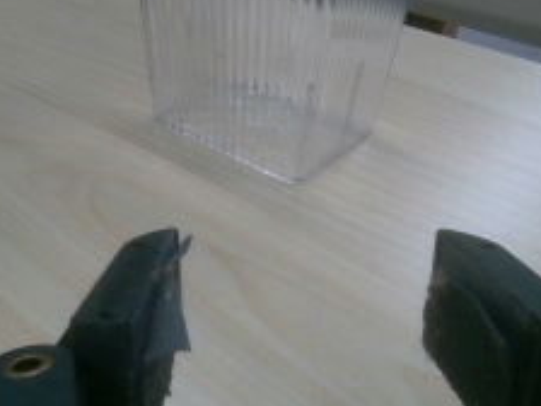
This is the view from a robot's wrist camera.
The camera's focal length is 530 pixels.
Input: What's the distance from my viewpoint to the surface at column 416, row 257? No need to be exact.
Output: 22 centimetres
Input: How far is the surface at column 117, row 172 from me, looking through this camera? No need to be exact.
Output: 25 centimetres
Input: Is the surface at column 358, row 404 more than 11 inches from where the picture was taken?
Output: no
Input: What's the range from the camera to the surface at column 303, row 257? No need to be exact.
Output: 21 centimetres
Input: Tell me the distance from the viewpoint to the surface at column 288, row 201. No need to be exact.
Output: 24 centimetres
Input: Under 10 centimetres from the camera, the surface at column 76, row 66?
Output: no
